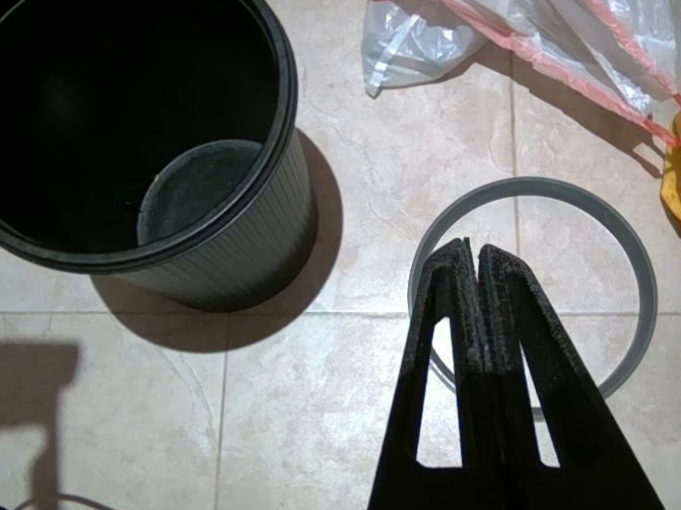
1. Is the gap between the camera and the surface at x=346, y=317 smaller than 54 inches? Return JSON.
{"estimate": true}
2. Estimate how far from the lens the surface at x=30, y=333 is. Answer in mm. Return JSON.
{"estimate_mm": 714}
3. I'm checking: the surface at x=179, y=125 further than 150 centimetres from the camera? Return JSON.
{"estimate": false}
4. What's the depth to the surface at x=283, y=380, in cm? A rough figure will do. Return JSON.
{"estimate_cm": 66}
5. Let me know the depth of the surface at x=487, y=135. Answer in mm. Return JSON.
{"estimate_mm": 704}
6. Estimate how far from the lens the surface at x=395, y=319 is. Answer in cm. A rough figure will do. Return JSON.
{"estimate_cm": 66}
